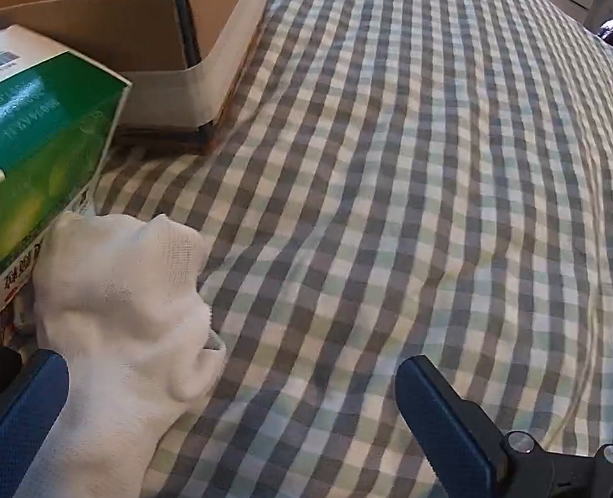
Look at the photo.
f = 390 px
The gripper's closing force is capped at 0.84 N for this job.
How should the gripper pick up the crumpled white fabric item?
Pinch a raised fold and lift
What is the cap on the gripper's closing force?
The closing force is capped at 0.84 N.
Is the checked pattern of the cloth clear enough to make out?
Yes, it's clearly visible
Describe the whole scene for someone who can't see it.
A checked cloth in grey and pale tones covers most of the view. On the left are a crumpled white fabric item, a green and white carton and part of a brown box. Dark gripper fingers show at the lower left and lower right.
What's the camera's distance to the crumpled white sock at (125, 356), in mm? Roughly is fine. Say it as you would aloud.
one hundred seventeen millimetres
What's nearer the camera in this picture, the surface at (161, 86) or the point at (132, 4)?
the point at (132, 4)
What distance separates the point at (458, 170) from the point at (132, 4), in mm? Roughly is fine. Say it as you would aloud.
one hundred ninety-four millimetres
